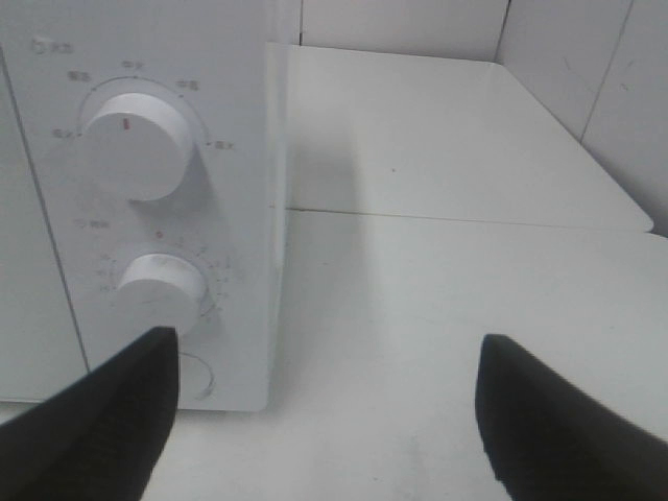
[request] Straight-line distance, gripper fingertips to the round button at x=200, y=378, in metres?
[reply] 0.176 m
